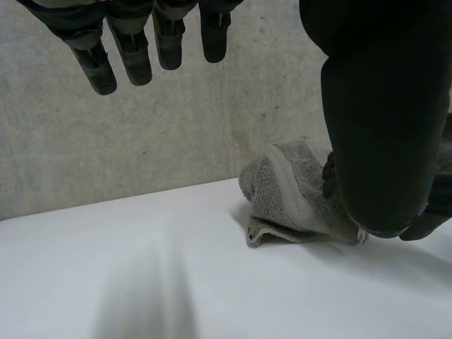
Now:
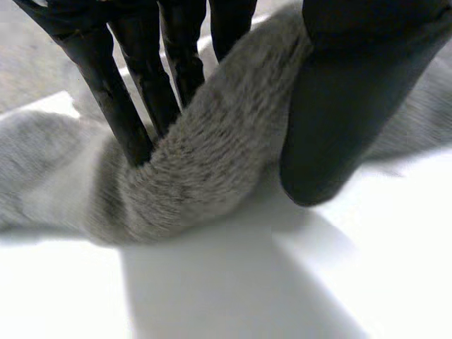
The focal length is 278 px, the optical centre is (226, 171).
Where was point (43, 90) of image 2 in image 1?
[137, 189]
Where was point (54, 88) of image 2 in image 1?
[146, 189]
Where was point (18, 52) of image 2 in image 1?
[130, 155]
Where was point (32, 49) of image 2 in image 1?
[142, 155]
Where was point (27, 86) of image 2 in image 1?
[125, 183]
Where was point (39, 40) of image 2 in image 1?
[150, 149]
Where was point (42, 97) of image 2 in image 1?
[134, 194]
